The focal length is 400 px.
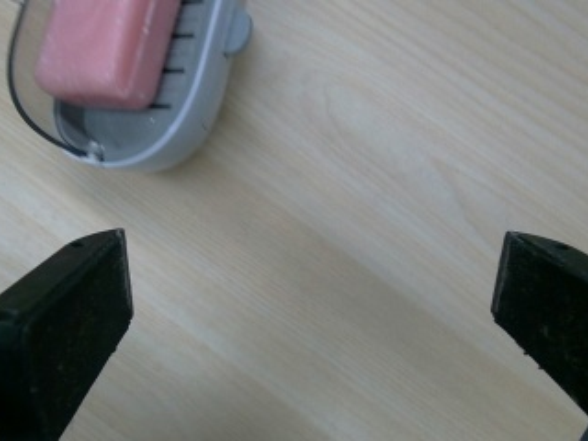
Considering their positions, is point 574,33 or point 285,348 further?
point 574,33

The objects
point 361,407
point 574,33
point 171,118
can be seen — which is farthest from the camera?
point 574,33

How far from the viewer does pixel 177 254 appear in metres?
0.21

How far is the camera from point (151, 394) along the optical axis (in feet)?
0.67

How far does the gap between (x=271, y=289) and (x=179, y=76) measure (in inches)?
4.48

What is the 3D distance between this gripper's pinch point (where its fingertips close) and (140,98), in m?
0.10

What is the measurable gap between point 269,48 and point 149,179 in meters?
0.10

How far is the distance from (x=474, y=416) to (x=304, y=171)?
0.514 ft

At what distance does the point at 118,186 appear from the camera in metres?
0.21

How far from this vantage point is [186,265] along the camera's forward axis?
21.0 centimetres

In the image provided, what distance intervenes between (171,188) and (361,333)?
0.13 m

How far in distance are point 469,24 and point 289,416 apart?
0.24 meters

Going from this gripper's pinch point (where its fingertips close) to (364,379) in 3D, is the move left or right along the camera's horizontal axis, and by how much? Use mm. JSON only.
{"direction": "right", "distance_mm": 33}

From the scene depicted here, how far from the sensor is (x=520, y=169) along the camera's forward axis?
0.734 ft

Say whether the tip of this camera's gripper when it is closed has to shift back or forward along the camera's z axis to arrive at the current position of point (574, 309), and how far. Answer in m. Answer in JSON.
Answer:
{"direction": "back", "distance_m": 0.039}

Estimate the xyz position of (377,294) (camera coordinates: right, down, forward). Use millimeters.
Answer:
(44, 39, 214)

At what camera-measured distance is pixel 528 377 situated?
0.21m

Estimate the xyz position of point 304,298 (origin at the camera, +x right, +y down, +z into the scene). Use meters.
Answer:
(0.005, 0.041, 0.212)

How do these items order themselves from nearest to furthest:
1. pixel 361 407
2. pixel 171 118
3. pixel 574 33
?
pixel 171 118, pixel 361 407, pixel 574 33

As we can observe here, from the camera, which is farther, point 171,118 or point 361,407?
point 361,407

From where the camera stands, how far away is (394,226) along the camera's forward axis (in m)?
0.22

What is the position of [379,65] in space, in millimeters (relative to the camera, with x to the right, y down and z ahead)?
(47, -87, 224)

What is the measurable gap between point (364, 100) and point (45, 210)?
0.18 metres

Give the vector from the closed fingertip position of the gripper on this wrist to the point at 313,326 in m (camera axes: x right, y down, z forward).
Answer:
(0.006, 0.049, 0.098)

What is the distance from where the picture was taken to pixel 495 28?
0.23 m

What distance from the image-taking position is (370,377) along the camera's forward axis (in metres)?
0.21

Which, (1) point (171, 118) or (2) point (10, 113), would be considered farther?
(2) point (10, 113)
